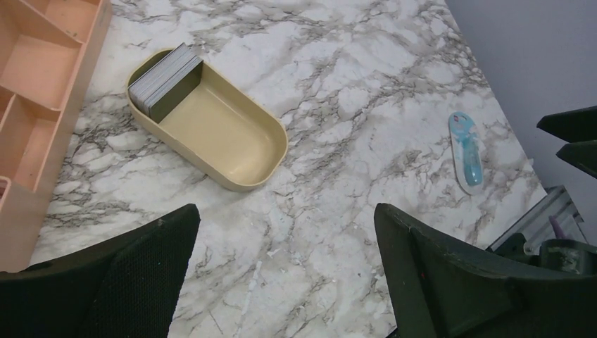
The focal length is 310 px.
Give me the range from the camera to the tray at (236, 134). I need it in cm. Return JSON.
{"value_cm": 39.8}
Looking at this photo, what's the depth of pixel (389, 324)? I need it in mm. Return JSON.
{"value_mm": 423}
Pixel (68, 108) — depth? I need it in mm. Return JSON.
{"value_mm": 301}
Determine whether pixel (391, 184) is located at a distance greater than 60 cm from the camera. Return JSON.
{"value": false}
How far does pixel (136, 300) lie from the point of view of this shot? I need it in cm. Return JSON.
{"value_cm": 9.2}
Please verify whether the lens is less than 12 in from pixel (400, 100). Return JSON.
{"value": false}
